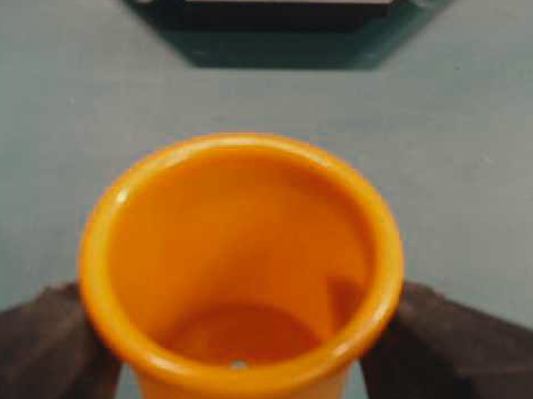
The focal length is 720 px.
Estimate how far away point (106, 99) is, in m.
0.281
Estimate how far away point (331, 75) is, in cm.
28.7
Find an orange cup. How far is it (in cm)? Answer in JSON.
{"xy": [241, 255], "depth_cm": 15.8}
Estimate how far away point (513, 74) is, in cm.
28.6
